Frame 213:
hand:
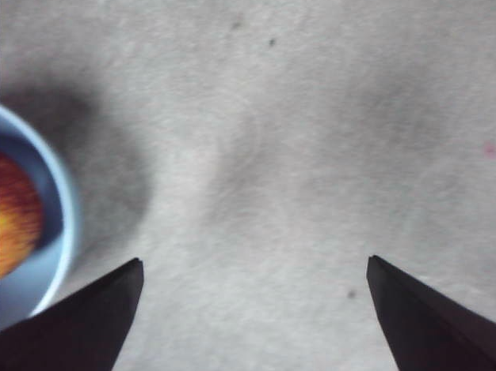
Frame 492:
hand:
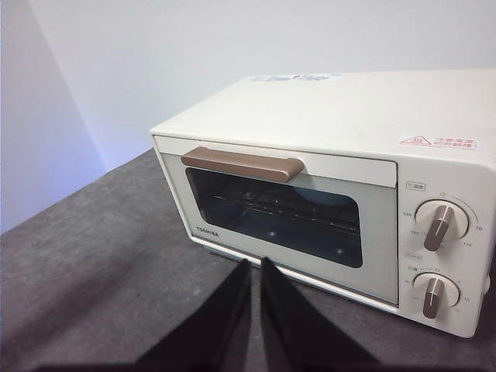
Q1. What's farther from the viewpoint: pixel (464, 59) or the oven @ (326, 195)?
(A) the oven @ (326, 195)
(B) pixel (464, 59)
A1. B

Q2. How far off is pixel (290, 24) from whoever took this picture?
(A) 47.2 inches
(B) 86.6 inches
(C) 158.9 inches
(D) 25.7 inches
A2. D

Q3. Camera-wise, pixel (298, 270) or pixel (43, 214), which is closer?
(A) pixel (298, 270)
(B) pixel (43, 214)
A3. A

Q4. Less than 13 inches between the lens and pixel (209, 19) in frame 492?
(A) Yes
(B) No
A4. B

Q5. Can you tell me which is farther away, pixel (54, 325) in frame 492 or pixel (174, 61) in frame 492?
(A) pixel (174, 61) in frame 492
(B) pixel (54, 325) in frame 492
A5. A

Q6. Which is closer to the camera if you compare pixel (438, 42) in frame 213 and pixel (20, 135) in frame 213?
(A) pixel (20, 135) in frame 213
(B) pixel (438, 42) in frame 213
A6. A

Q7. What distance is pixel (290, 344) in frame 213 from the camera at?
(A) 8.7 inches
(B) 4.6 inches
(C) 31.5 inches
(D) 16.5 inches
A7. A

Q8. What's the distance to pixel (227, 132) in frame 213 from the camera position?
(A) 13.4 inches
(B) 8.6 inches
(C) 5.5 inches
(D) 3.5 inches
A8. B

